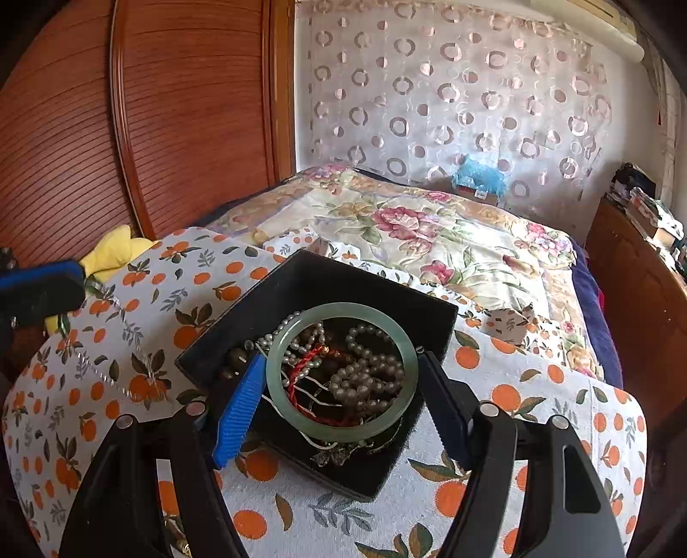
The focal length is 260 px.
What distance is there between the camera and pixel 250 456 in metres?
0.140

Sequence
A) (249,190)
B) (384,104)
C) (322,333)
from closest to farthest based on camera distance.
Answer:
1. (322,333)
2. (249,190)
3. (384,104)

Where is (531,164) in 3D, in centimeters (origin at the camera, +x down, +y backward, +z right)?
(-85.5, -131.4, 129.8)

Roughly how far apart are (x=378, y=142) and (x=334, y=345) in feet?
6.437

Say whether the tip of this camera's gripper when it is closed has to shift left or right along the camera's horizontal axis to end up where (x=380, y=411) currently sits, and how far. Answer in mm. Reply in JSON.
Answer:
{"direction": "right", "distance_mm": 21}

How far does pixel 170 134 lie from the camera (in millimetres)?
645

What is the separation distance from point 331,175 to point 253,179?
1.254 feet

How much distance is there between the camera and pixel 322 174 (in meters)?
1.232

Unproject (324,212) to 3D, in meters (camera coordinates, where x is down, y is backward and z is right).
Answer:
(-0.305, -1.014, -0.070)

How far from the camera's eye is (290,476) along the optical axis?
0.432 feet

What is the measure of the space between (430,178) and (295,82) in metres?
1.353

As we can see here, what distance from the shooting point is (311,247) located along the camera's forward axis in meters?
0.710

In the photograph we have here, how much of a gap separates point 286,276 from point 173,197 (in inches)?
34.03

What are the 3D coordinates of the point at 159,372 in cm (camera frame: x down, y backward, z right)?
(7.1, -17.9, -15.6)

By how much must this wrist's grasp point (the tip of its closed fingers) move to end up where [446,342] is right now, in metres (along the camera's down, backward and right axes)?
(-0.007, -0.009, 0.058)

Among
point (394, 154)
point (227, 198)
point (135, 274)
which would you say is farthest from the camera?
point (394, 154)

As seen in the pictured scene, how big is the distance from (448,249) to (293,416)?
0.840m

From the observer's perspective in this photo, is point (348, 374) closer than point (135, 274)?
Yes

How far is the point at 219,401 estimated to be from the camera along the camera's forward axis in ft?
0.252

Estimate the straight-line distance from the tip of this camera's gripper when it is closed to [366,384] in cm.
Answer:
3.5

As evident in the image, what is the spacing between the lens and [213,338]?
0.150 metres

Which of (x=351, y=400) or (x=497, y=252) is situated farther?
(x=497, y=252)

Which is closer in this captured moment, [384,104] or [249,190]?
[249,190]

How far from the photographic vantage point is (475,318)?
0.578m

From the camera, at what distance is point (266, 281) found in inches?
7.15

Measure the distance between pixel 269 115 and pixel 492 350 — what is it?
4.191 ft

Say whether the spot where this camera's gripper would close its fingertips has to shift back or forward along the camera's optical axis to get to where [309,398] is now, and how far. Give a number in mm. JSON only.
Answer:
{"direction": "forward", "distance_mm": 30}
